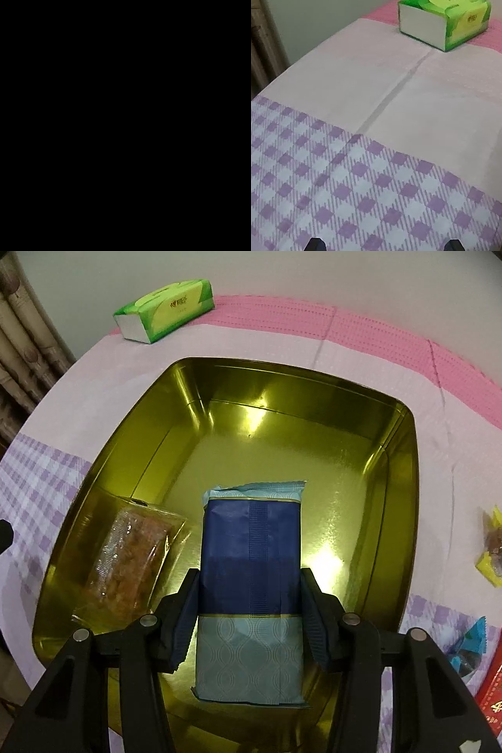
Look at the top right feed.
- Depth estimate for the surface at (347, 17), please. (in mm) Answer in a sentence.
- In camera coordinates, the surface at (347, 17) has a depth of 674 mm.
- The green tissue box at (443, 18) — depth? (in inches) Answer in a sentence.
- From where the picture was taken, the green tissue box at (443, 18) is about 12.5 in away.
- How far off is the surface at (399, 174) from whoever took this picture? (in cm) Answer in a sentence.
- The surface at (399, 174) has a depth from the camera of 21.4 cm.
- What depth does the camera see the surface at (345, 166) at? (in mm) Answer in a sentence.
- The camera sees the surface at (345, 166) at a depth of 225 mm.
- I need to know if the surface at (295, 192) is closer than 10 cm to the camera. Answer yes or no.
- No.
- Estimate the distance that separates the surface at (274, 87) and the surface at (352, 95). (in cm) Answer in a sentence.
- The straight-line distance between the surface at (274, 87) and the surface at (352, 95) is 12.3 cm.
